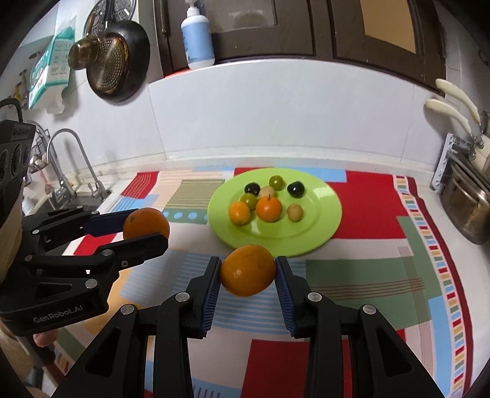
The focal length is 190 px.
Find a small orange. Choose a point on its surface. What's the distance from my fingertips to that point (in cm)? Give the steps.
Where the fingertips would meet: at (249, 262), depth ≈ 12.9 cm
Small orange: at (247, 271), depth ≈ 9.6 cm
Forward = object depth - fingertip depth = 9.6 - 12.9 = -3.3 cm
Right of the fingertips ≈ -0.1 cm
Down from the fingertips ≈ -0.5 cm
Distance = sqrt(forward^2 + right^2 + down^2) = sqrt((-3.3)^2 + (-0.1)^2 + (-0.5)^2) = 3.3 cm
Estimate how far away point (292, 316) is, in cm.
6.8
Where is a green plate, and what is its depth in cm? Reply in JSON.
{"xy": [283, 237], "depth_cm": 26.1}
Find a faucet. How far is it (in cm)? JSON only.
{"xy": [99, 192], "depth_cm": 42.1}
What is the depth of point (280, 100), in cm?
31.2
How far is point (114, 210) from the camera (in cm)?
35.1
